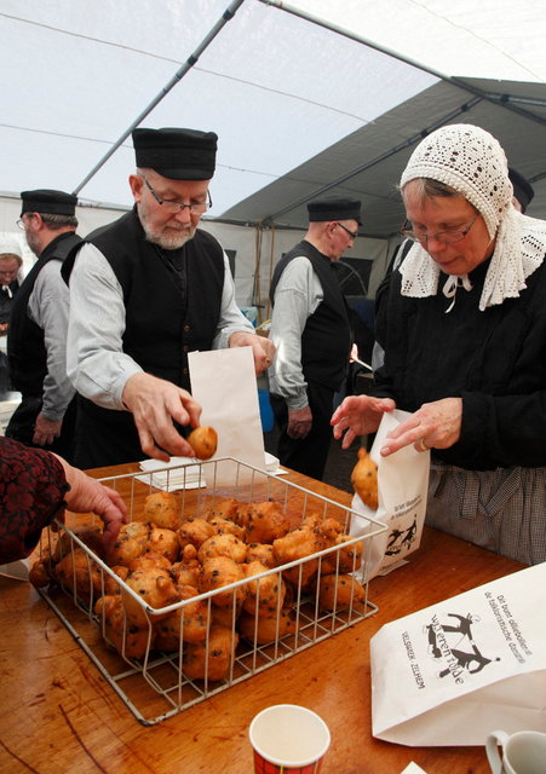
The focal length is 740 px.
object width the metal basket of oliebollen at (205, 581): 30.6 centimetres
range to the black flat cap at (177, 152): 153.8 centimetres
length (the folded paper bag at (394, 501)): 25.3 centimetres
